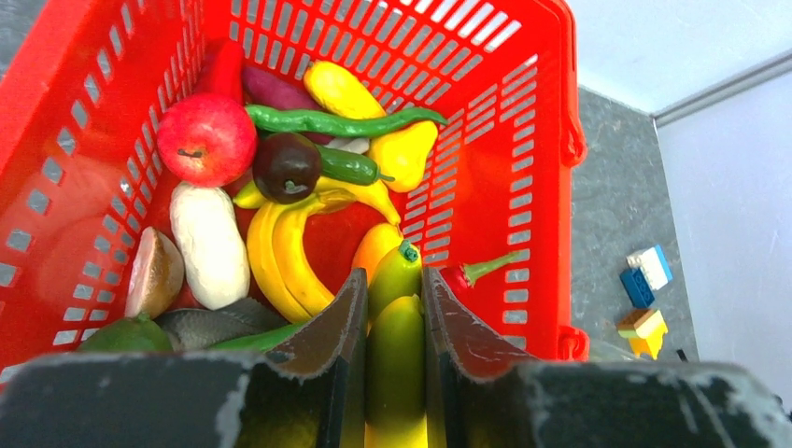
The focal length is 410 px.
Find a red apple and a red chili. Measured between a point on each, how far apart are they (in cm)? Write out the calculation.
Red apple: at (207, 130), depth: about 31.5 cm
Red chili: at (221, 72), depth: about 39.6 cm
Offset across the image: about 8.0 cm
Depth offset = 39.6 - 31.5 = 8.1 cm
Straight-line distance = sqrt(offset across the image^2 + depth offset^2) = sqrt(8.0^2 + 8.1^2) = 11.4 cm
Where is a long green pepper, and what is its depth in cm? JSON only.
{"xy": [298, 120], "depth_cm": 40.0}
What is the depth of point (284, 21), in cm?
39.6
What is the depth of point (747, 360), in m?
0.708
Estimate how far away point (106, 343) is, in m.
0.261
